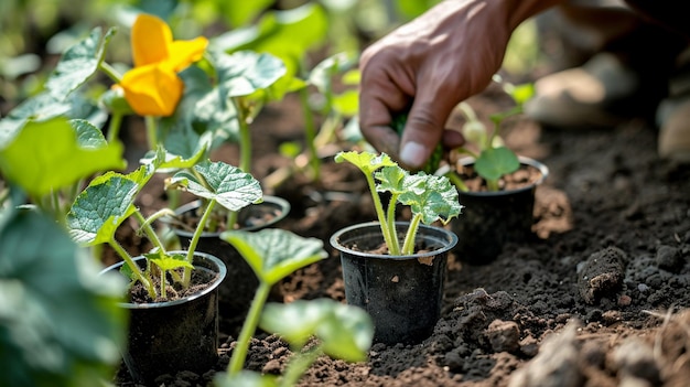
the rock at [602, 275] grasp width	1.2 inches
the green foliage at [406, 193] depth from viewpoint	30.2 inches
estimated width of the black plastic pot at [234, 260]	4.0 inches
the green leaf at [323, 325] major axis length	2.4 inches
